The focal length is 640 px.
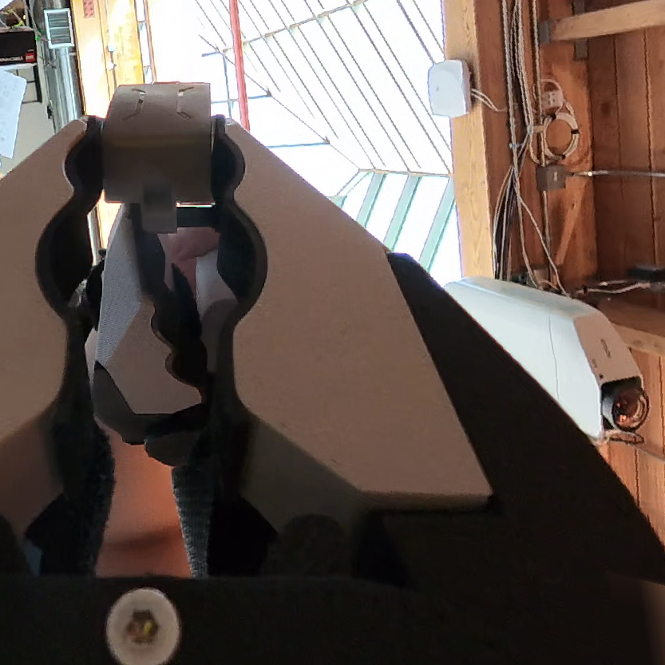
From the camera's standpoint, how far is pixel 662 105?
287.7 centimetres

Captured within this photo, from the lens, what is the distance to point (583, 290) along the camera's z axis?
131.22 inches

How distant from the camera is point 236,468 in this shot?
82 millimetres

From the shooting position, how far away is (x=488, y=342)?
90 mm

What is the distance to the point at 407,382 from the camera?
0.082 m

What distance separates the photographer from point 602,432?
2.461m
